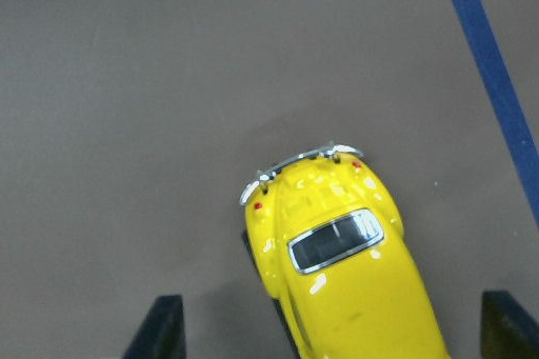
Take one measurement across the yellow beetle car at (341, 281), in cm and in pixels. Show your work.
Actual span ~ 4.2 cm
Endpoints: (277, 306), (410, 255)
Apparent span = sqrt((410 - 277)**2 + (306 - 255)**2) = 142 px
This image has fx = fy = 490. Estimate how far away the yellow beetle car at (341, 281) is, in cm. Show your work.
Depth = focal length * actual span / apparent span = 490 * 4.2 / 142 = 14.5 cm
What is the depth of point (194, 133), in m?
0.164
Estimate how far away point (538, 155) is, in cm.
17.9
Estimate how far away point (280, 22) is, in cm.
16.7
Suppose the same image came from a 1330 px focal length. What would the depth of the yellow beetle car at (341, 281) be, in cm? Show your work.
Depth = focal length * actual span / apparent span = 1330 * 4.2 / 142 = 39.3 cm
